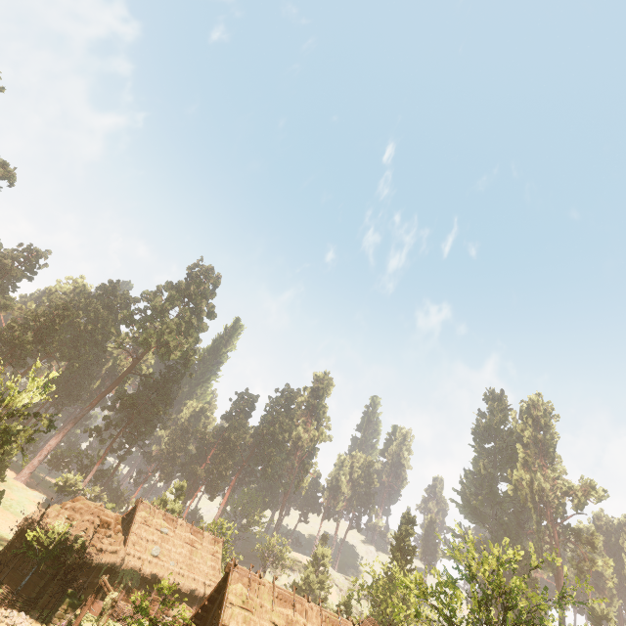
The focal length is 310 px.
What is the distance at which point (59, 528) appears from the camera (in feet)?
79.1

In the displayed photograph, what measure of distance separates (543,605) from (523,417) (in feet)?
239

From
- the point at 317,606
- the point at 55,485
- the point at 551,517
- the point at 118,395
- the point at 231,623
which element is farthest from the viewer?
the point at 551,517

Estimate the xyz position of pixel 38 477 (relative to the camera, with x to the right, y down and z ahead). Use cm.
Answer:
(-5709, 3429, 6512)

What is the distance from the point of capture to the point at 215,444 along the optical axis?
7725 cm

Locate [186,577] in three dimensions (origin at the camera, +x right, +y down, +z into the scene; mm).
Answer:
(-13431, 28054, 33188)

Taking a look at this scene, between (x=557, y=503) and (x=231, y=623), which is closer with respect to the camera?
(x=231, y=623)

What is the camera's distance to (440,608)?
68.6ft

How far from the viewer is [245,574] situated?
2144 centimetres

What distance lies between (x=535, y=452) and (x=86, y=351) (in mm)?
103794

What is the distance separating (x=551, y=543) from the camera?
2618 inches

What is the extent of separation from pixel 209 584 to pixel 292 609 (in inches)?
749

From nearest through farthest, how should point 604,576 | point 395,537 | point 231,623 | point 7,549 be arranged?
point 231,623
point 7,549
point 395,537
point 604,576

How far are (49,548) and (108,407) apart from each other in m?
43.9

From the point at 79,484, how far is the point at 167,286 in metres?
40.3

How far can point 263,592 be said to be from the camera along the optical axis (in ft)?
70.0

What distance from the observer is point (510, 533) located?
69688mm

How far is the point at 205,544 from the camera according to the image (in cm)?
3769

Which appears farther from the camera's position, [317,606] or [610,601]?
[610,601]

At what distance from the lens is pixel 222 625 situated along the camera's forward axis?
18375 millimetres

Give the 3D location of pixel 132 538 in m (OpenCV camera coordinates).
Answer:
(-18.13, 22.64, 31.44)

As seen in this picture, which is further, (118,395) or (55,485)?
(118,395)

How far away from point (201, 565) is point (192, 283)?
55750 millimetres
